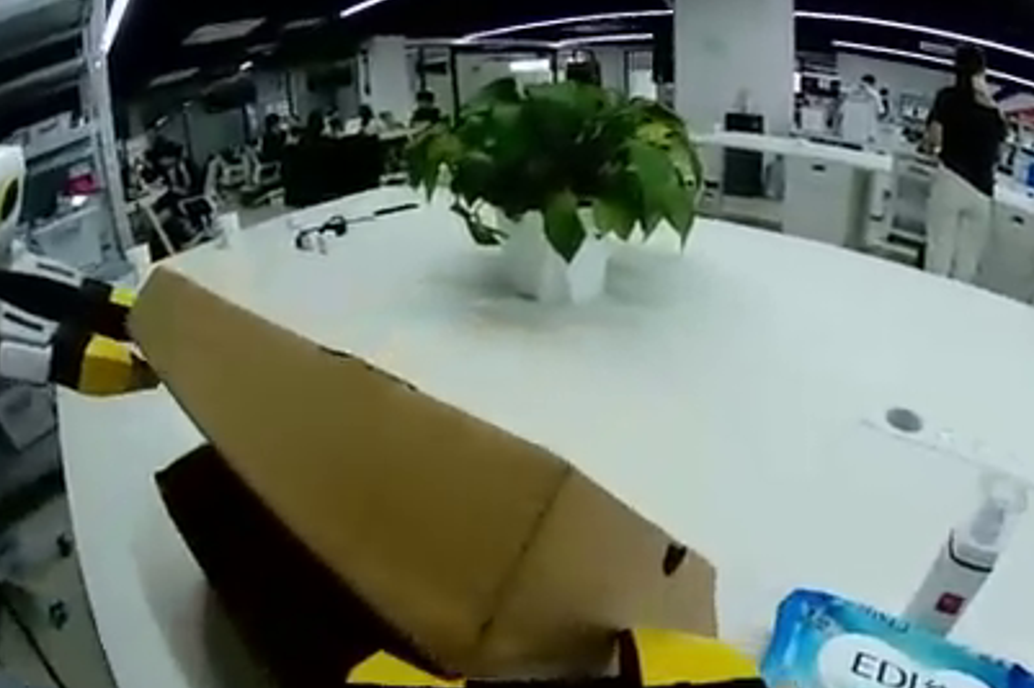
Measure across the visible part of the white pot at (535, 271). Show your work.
Physical size ≈ 14.3 cm
Edge pixels: (504, 246), (605, 278)
Apparent size = √((605 - 504)² + (278 - 246)²) = 106 px
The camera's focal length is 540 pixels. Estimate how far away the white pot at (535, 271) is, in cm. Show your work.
Distance from the camera = focal length × physical size / apparent size = 540 × 14.3 / 106 = 72.8 cm
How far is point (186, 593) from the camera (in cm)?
30.0
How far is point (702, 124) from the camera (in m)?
5.089
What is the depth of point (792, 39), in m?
4.570
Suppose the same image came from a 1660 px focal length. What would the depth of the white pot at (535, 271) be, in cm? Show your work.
Distance from the camera = focal length × physical size / apparent size = 1660 × 14.3 / 106 = 223.9 cm
